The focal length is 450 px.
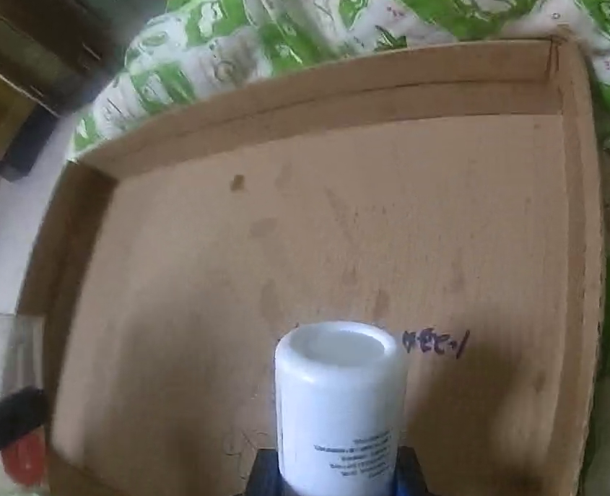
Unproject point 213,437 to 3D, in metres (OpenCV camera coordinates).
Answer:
(-0.039, 0.077, 0.171)

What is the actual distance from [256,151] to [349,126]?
0.05 meters

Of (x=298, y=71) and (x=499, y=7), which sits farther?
(x=298, y=71)

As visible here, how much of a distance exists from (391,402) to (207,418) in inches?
4.45

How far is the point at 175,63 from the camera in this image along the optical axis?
251 millimetres

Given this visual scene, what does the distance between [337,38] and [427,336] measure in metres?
0.14

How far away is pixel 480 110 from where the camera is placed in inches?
6.60

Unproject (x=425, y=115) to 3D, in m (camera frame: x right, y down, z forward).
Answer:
(0.050, -0.059, 0.181)

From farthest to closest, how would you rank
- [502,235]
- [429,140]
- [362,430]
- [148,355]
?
[148,355] → [429,140] → [502,235] → [362,430]

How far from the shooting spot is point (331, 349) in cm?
9.8

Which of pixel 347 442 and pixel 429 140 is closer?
pixel 347 442

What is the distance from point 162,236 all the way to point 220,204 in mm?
44

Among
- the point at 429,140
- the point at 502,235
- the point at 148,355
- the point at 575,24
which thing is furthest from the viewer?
the point at 148,355

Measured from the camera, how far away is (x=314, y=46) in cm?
22.2

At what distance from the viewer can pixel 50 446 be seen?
231mm

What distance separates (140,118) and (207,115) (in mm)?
87

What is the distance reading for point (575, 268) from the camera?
0.12 metres

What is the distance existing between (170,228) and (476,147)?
165 millimetres

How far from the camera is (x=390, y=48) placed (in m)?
0.17

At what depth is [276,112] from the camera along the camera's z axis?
0.689ft

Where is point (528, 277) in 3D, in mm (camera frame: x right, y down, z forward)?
(74, 7, 135)

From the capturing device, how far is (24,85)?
6.562 feet

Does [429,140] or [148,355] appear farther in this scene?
[148,355]
